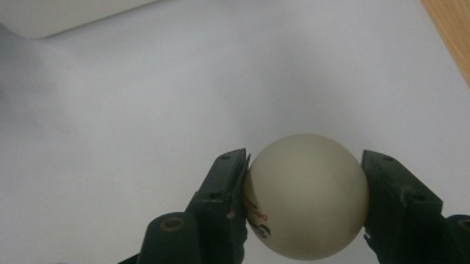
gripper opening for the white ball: 3.7 cm
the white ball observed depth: 8.5 cm
